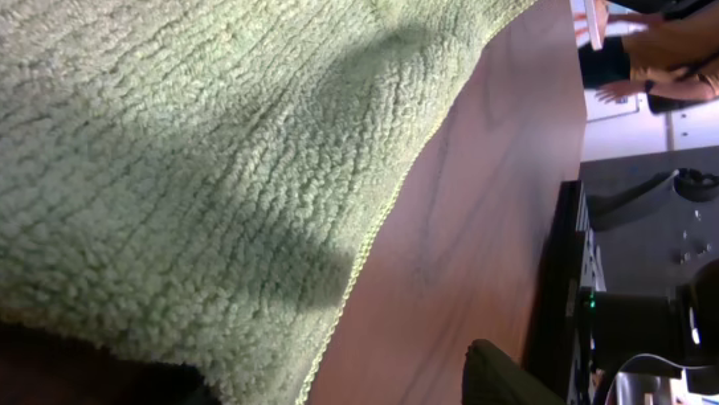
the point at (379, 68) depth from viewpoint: 0.148 m
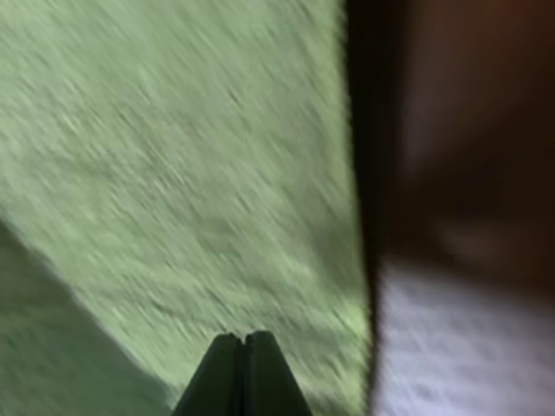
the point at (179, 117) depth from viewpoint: 0.125 m
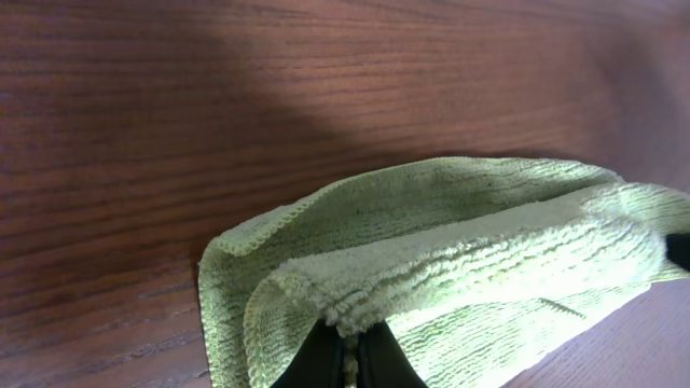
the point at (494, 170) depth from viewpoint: 0.201 m
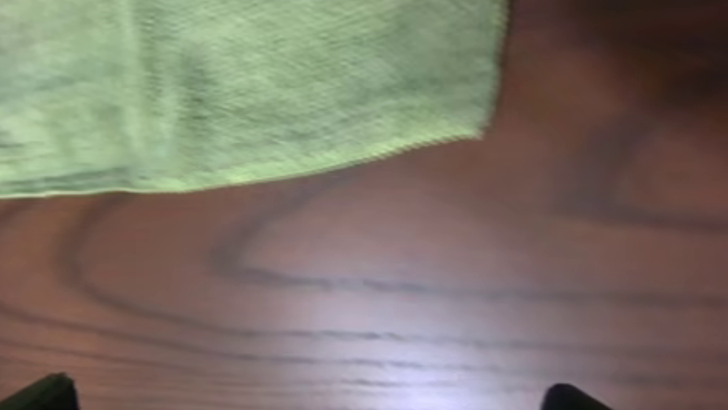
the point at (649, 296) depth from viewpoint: 0.175 m
